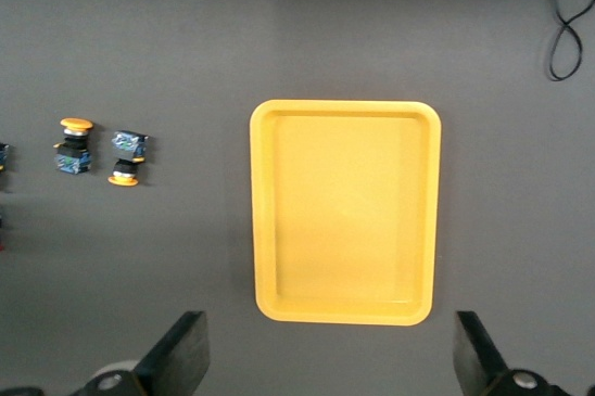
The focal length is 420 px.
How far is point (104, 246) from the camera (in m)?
0.671
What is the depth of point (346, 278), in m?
0.656
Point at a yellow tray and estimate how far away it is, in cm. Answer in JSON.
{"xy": [345, 209], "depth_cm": 63.5}
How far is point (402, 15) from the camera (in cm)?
58.3
